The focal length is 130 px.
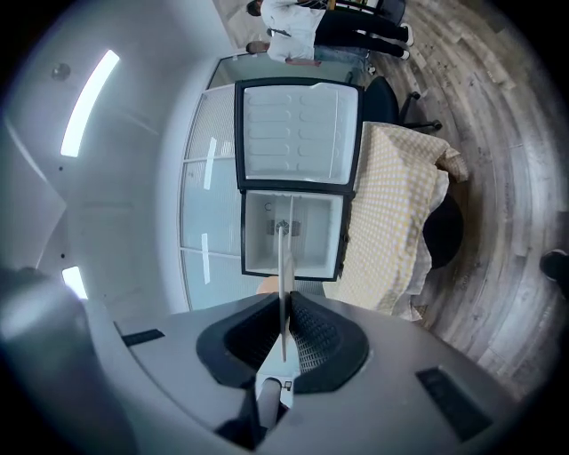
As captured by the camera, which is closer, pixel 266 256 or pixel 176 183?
pixel 266 256

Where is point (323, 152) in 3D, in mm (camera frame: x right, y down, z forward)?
(133, -260, 425)

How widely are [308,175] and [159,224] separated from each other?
6.626ft

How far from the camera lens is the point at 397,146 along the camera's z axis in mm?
260

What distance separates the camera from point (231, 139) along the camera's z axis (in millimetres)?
1308

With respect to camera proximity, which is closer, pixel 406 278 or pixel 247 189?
pixel 406 278

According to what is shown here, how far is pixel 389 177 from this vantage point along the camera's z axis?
290 millimetres

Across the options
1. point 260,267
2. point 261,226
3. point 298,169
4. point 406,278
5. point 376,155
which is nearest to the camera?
point 406,278

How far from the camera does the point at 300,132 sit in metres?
0.406

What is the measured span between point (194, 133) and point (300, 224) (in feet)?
5.852

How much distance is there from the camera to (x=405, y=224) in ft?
0.766

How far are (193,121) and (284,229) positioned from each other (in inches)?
74.96

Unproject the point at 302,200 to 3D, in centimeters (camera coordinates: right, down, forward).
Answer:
(10.1, -15.0, 74.8)

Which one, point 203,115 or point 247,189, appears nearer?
point 247,189

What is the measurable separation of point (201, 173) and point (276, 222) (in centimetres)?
123.4

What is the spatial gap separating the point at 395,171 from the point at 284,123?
374mm

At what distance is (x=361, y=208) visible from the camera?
455mm

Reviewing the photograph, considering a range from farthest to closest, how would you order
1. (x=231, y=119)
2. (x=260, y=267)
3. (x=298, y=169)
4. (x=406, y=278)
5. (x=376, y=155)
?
(x=231, y=119) > (x=260, y=267) > (x=298, y=169) > (x=376, y=155) > (x=406, y=278)

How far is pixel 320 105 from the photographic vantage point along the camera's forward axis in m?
0.345

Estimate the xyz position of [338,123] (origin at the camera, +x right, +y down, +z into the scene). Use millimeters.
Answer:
(176, -343, 362)

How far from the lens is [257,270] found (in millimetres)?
615

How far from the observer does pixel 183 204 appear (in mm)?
1393

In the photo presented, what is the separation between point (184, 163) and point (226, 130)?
25.98 inches
